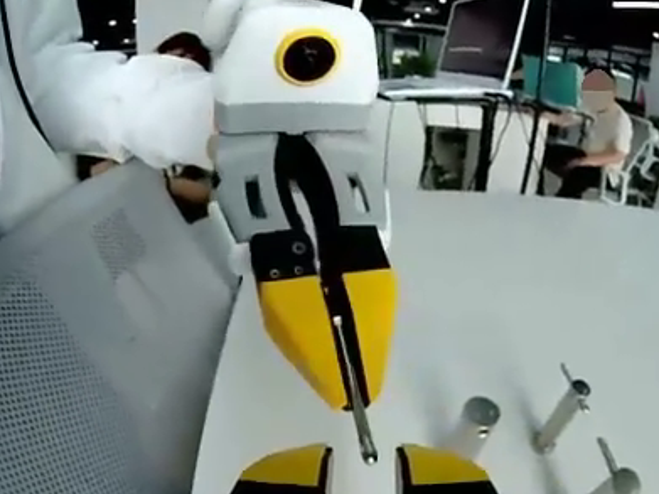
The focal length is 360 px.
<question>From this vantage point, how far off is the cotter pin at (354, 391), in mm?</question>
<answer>In camera coordinates, the cotter pin at (354, 391) has a depth of 107 mm.</answer>
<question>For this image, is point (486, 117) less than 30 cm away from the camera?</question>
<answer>no</answer>
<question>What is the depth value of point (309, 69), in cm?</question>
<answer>From the lens, point (309, 69) is about 13.8 cm away.</answer>
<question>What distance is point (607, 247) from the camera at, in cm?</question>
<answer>The distance from the camera to point (607, 247) is 42.3 cm.</answer>
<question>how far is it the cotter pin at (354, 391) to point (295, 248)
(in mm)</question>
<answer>In the real scene, the cotter pin at (354, 391) and point (295, 248) are separated by 54 mm, point to point.</answer>
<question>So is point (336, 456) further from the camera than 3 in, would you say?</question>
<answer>yes</answer>
